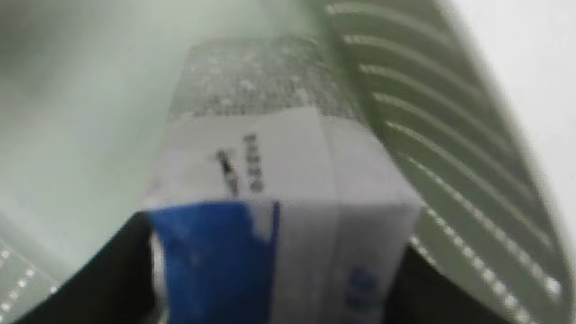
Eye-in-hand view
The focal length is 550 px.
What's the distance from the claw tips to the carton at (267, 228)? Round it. I'd put it at 4 cm.
